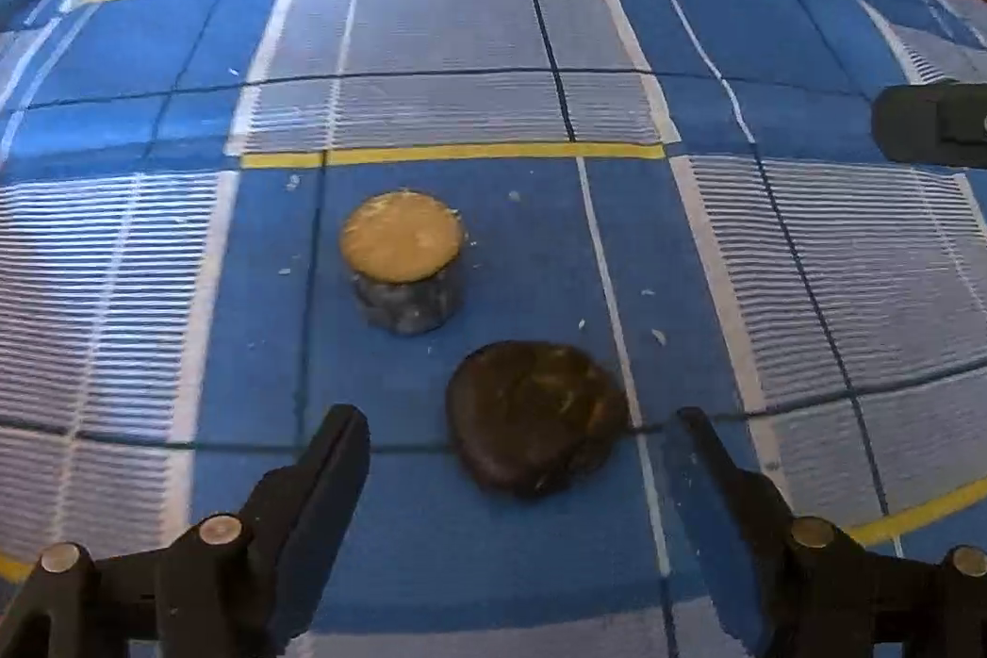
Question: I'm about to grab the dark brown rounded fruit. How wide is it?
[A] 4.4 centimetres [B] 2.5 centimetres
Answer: A

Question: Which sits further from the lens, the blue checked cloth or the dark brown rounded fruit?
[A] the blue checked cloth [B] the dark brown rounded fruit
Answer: A

